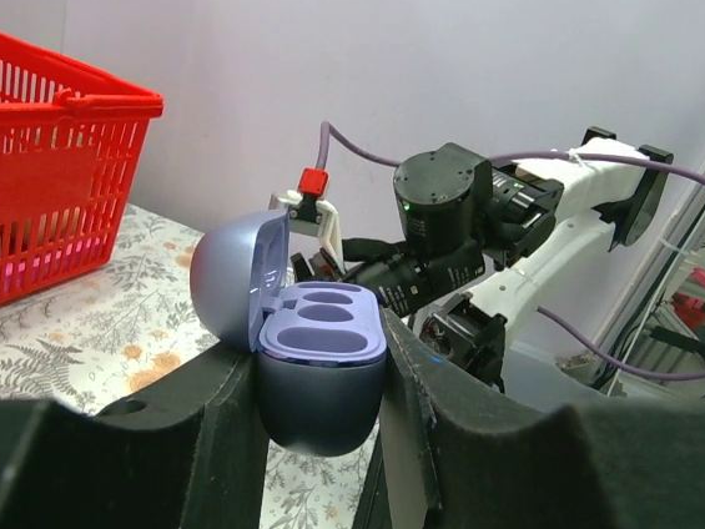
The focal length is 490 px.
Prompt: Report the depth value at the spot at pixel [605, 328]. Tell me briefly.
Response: From where the picture was taken, the spot at pixel [605, 328] is about 0.789 m away.

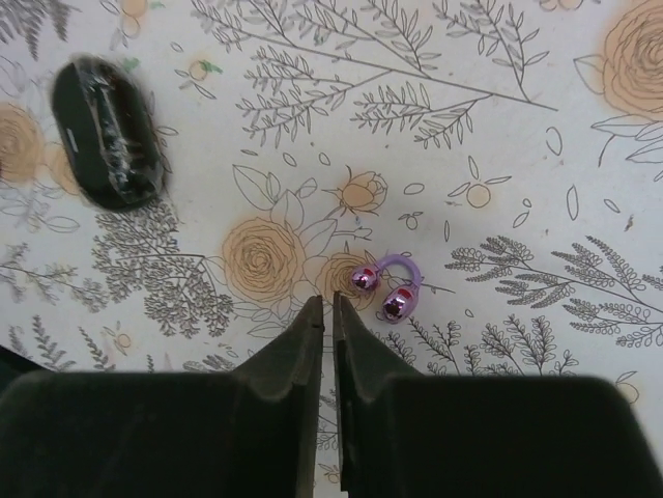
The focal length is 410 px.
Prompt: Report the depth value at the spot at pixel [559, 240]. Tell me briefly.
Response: From where the picture was taken, the spot at pixel [559, 240] is about 0.159 m away.

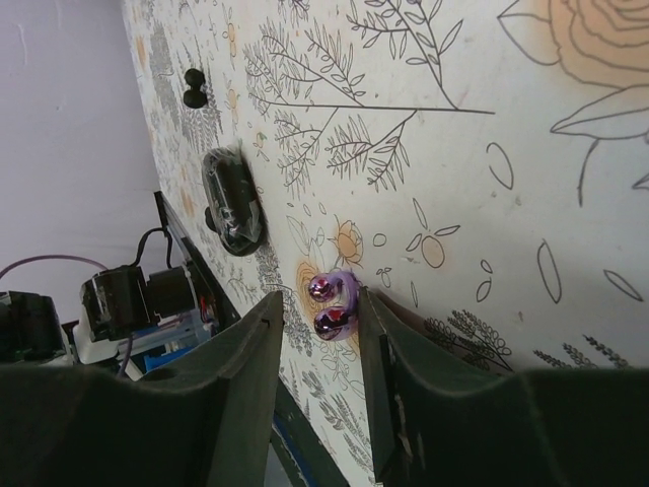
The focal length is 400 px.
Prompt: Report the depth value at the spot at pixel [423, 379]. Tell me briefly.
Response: From where the picture was taken, the spot at pixel [423, 379] is about 0.068 m away.

